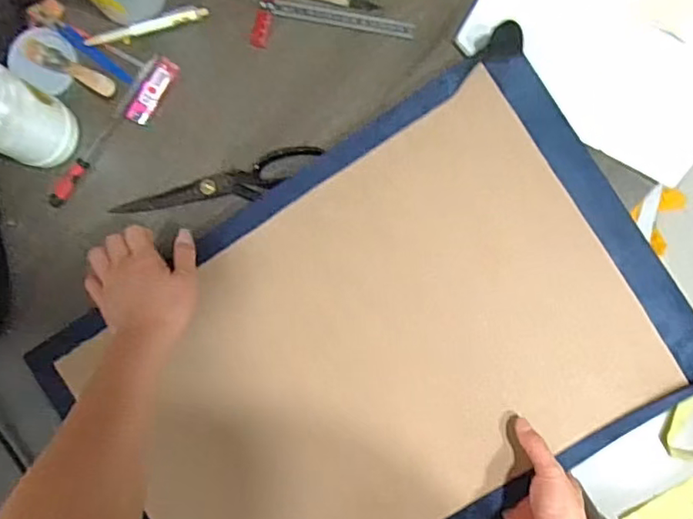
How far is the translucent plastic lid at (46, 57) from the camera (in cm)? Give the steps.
Edge pixels: (11, 43), (74, 82)
True size: about 8.1 cm
Size in the image = sqrt((74 - 11)^2 + (82 - 43)^2) = 74 px
Focal length: about 590 px
Distance = focal length * true size / size in the image = 590 * 8.1 / 74 = 64.6 cm
